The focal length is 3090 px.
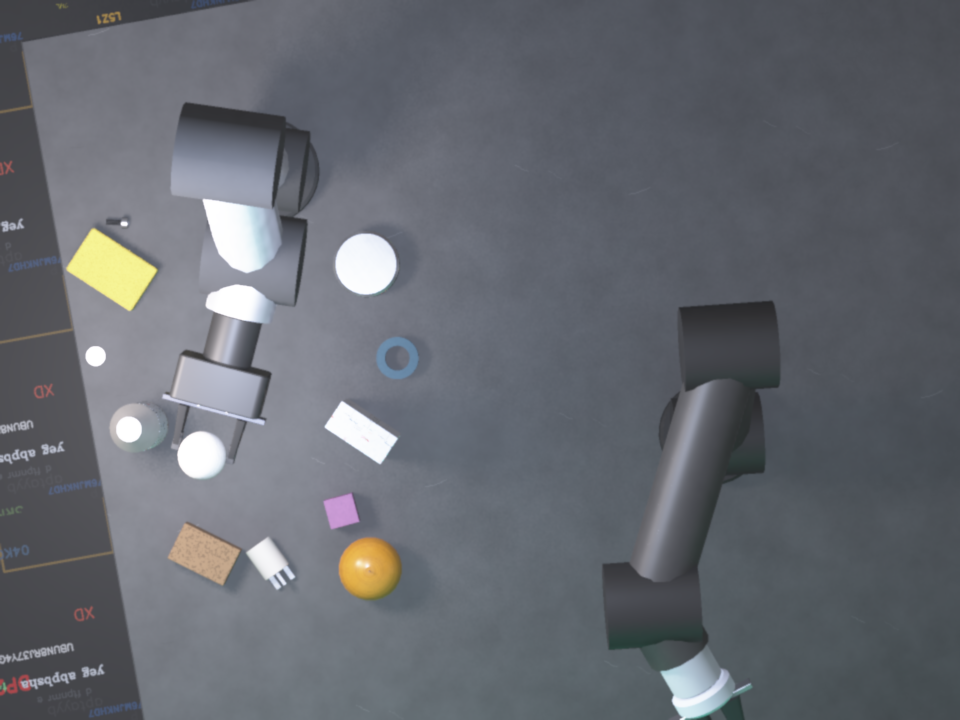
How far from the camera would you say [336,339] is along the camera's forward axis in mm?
3984

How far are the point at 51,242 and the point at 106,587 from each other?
53.6 centimetres

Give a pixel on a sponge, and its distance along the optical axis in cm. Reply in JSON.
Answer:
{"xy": [112, 269], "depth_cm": 395.7}

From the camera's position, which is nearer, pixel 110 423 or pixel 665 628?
pixel 665 628

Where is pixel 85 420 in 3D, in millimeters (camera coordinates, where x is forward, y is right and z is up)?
(4740, -605, -93)

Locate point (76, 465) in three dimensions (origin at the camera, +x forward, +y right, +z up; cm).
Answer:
(474.0, -61.9, -16.2)

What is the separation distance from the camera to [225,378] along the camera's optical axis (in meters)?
3.576

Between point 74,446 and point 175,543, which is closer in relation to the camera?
point 175,543

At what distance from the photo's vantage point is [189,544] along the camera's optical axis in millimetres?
3950

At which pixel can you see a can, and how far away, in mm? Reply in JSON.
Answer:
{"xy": [366, 264], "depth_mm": 3948}

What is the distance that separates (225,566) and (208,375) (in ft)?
1.468

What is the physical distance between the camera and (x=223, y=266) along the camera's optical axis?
139.41 inches

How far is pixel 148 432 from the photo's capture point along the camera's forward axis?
383.6 cm

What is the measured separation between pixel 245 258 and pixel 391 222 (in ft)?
1.628

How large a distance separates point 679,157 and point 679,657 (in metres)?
0.717

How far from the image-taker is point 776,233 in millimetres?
3983

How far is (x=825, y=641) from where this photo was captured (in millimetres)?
3987

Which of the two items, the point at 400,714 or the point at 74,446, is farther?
the point at 74,446

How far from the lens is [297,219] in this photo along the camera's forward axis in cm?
357.8
